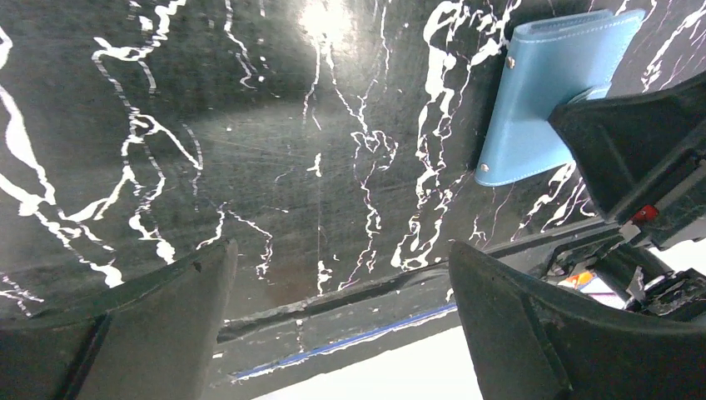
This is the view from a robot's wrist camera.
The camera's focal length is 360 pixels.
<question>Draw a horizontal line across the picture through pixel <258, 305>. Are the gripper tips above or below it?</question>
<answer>above</answer>
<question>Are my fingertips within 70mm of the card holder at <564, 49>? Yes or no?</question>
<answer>no</answer>
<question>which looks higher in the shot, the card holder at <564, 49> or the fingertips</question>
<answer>the card holder at <564, 49></answer>
